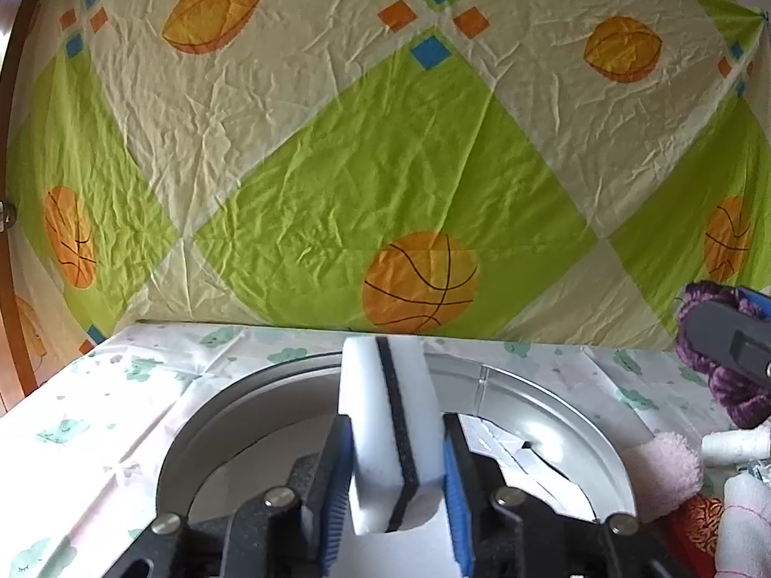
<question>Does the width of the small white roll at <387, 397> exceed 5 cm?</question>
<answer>no</answer>
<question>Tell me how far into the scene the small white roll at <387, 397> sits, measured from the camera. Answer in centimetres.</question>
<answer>Estimated at 11.4 cm.</answer>
